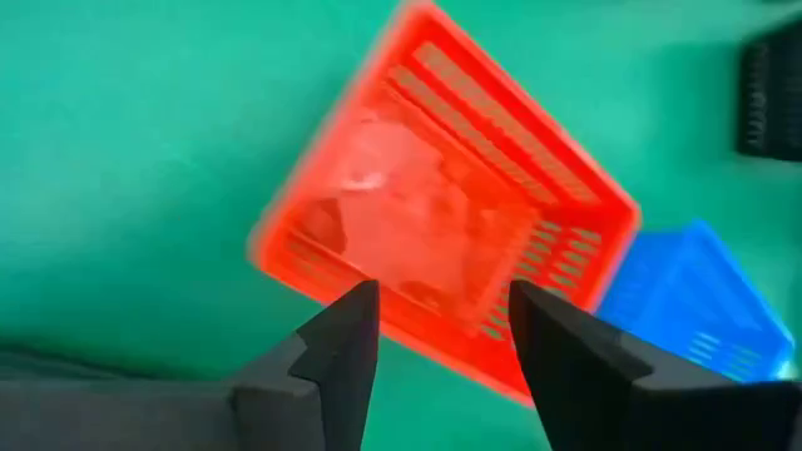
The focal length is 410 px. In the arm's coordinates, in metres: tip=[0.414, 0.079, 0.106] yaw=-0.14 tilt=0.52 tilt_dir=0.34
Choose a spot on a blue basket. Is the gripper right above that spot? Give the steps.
Blue basket: pixel (683, 300)
Spot straight below the gripper: (333, 246)
Error right in the picture: about 0.260 m
Error up in the picture: about -0.056 m
Picture right, in the arm's axes = (cos(yaw), sin(yaw)) = (cos(-0.14), sin(-0.14)) = (0.990, -0.140)
Picture up, in the arm's axes = (-sin(yaw), cos(yaw)) = (0.140, 0.990)
Move = error right * picture right + error up * picture up = 0.260 * (0.990, -0.140) + (-0.056) * (0.140, 0.990) = (0.250, -0.092) m
Target = tip + move = (0.414, 0.079) + (0.250, -0.092) = (0.664, -0.013) m
Distance to move = sqrt(0.250^2 + (-0.092)^2) = 0.266 m
Lined up (within 0.02 m)? 0.266 >= 0.02, so no
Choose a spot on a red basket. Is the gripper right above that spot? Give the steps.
Red basket: pixel (446, 199)
Spot straight below the gripper: (333, 246)
Error right in the picture: about 0.063 m
Error up in the picture: about 0.022 m
Picture right, in the arm's axes = (cos(yaw), sin(yaw)) = (cos(-0.14), sin(-0.14)) = (0.990, -0.140)
Picture up, in the arm's axes = (-sin(yaw), cos(yaw)) = (0.140, 0.990)
Move = error right * picture right + error up * picture up = 0.063 * (0.990, -0.140) + 0.022 * (0.140, 0.990) = (0.065, 0.013) m
Target = tip + move = (0.414, 0.079) + (0.065, 0.013) = (0.479, 0.092) m
Distance to move = sqrt(0.065^2 + 0.013^2) = 0.066 m
Lined up (within 0.02 m)? 0.066 >= 0.02, so no
